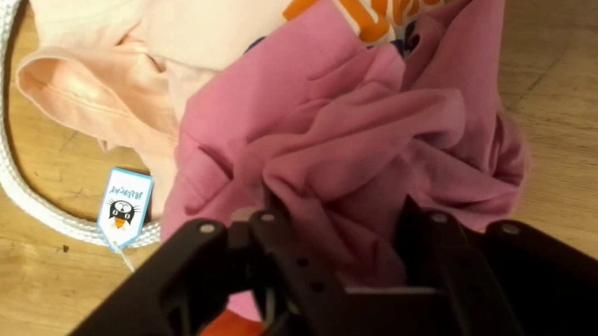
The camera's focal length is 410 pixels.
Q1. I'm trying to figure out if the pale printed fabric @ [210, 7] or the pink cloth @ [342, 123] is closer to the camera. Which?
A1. the pink cloth

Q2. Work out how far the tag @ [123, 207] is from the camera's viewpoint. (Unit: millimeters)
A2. 274 mm

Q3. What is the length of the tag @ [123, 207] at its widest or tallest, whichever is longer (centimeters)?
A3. 5.5 cm

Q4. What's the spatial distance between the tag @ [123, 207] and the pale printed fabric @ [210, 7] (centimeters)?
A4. 15.1 cm

